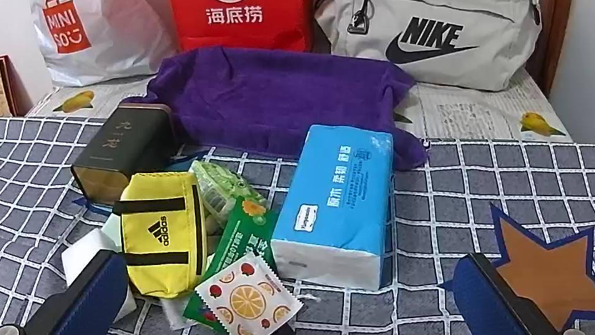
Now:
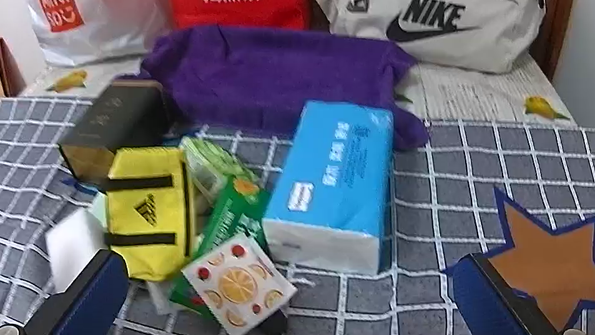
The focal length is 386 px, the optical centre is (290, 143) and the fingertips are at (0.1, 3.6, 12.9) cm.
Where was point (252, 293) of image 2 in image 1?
[261, 309]
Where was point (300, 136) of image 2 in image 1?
[304, 158]
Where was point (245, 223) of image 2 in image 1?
[254, 243]
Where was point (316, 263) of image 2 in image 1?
[321, 280]
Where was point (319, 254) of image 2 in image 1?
[324, 272]
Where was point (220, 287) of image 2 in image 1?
[231, 303]
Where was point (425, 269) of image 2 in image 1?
[424, 283]
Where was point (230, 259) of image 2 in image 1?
[240, 277]
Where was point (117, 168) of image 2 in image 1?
[130, 191]
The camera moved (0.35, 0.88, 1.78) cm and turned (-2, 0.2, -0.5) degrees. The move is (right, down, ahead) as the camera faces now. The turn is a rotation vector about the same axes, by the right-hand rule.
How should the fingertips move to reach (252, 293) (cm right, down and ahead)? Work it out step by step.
Same point in image 1: (261, 309)
Lens distortion: small
With the camera's turn undone = (261, 309) rotated by (2, -0.2, 0.5) degrees = (259, 293)
Disparity in x = 259 − 252 = 7 px, too small to triangulate
Depth by eye ≈ 26.8 cm
Right of the camera ≈ -2.8 cm
Down from the camera ≈ 11.0 cm
From the fingertips = (right, down, depth) − fingertips = (-2.8, 11.0, 26.8) − (0.1, 3.6, 12.9) = (-2.9, 7.4, 13.9) cm
Would the fingertips close on that exact spot? no
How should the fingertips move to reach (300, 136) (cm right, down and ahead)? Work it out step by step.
Same point in image 1: (304, 158)
Lens distortion: small
With the camera's turn undone = (304, 158) rotated by (2, -0.2, 0.5) degrees = (303, 145)
Disparity in y = 145 − 136 = 9 px, too small to triangulate
Depth by eye ≈ 34.9 cm
Right of the camera = (x − centre x) × depth / focal length = (300 − 290) × 34.9 / 386 = 0.9 cm
Down from the camera = (y − centre y) × depth / focal length = (136 − 143) × 34.9 / 386 = -0.6 cm
From the fingertips = (right, down, depth) − fingertips = (0.9, -0.6, 34.9) − (0.1, 3.6, 12.9) = (0.8, -4.2, 22.0) cm
Would the fingertips close on that exact spot? no
